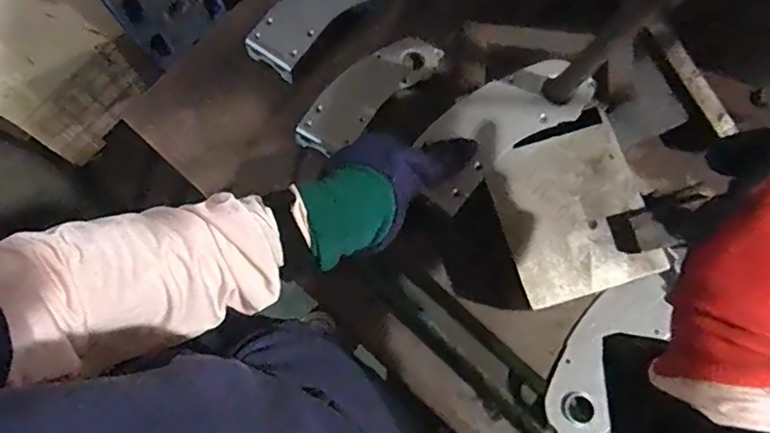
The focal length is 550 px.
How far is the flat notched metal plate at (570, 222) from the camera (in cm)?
44.1
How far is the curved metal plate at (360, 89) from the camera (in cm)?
59.9
